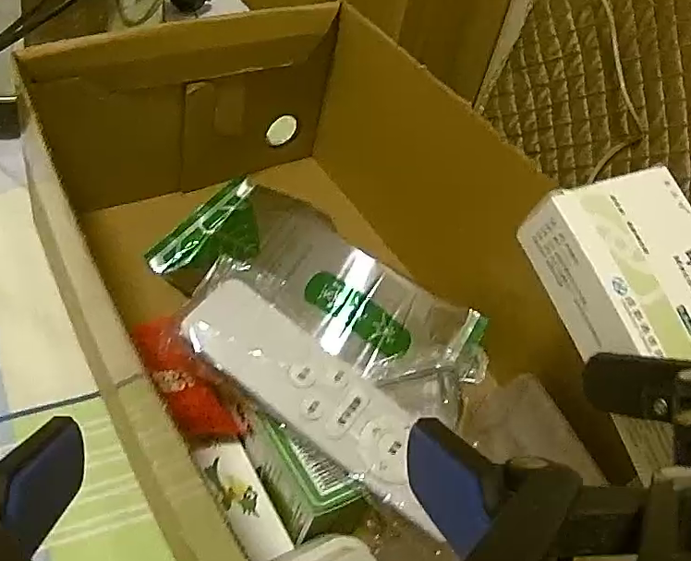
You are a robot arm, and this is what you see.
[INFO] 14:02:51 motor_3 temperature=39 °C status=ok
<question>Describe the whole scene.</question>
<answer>An open brown cardboard box holds a white remote control in clear plastic, a clear and green package, a red item and some small boxes. A white and green box is at the right, next to dark gripper parts with blue pads. Brown quilted fabric with a cable on it is visible at the upper right, and a light patterned cloth is at the left.</answer>
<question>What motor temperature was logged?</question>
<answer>39 °C</answer>
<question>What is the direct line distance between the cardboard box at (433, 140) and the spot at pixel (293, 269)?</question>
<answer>111 mm.</answer>
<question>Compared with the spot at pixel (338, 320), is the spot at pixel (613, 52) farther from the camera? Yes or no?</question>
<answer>Yes.</answer>
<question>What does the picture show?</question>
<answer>A gripper is over an open cardboard box containing a plastic-wrapped white remote and other small packaged items.</answer>
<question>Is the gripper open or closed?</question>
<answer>It's open.</answer>
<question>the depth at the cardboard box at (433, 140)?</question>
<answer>389 mm.</answer>
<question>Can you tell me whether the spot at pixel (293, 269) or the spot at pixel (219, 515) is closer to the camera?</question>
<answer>The spot at pixel (219, 515).</answer>
